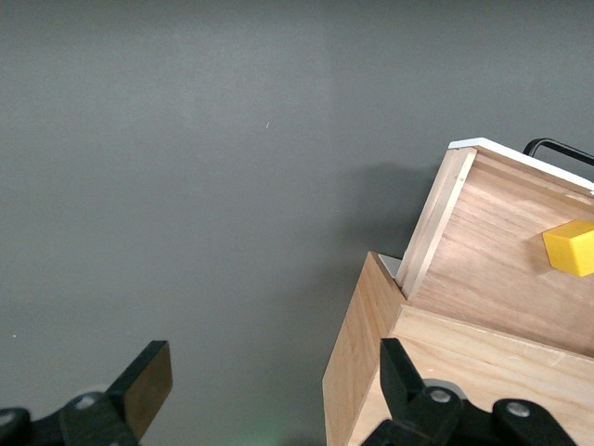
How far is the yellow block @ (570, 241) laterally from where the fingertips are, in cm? 32.8 centimeters to the right.
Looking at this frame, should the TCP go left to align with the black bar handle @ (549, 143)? No.
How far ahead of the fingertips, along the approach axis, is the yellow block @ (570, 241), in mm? 259 millimeters.
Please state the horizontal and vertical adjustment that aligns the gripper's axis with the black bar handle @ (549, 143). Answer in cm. 30.0 centimeters to the right / 13.6 centimeters up.
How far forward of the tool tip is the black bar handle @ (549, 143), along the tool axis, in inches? 10.3 inches.
